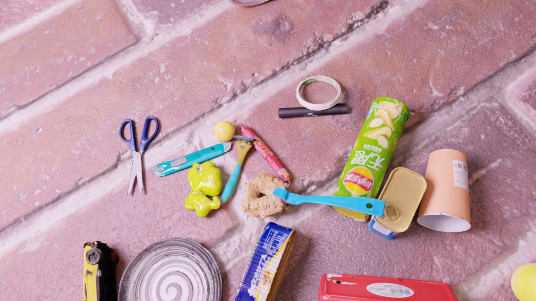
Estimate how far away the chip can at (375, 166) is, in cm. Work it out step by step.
Opposite edges: (394, 98), (346, 216)
True size across the line of sight ≈ 22.1 cm
Size in the image = sqrt((394 - 346)^2 + (216 - 98)^2) = 127 px
Focal length ≈ 380 px
Depth = focal length * true size / size in the image = 380 * 22.1 / 127 = 66.1 cm
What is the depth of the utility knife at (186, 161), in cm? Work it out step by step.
Opposite edges: (152, 172), (231, 144)
True size across the line of sight ≈ 16.0 cm
Size in the image = sqrt((231 - 152)^2 + (172 - 144)^2) = 84 px
Depth = focal length * true size / size in the image = 380 * 16.0 / 84 = 72.4 cm
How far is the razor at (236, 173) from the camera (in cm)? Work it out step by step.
Opposite edges: (245, 140), (221, 201)
True size across the line of sight ≈ 12.1 cm
Size in the image = sqrt((245 - 221)^2 + (201 - 140)^2) = 66 px
Depth = focal length * true size / size in the image = 380 * 12.1 / 66 = 69.7 cm
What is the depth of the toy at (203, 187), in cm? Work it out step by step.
Opposite edges: (206, 161), (201, 217)
True size across the line of sight ≈ 10.2 cm
Size in the image = sqrt((206 - 201)^2 + (217 - 161)^2) = 56 px
Depth = focal length * true size / size in the image = 380 * 10.2 / 56 = 69.2 cm
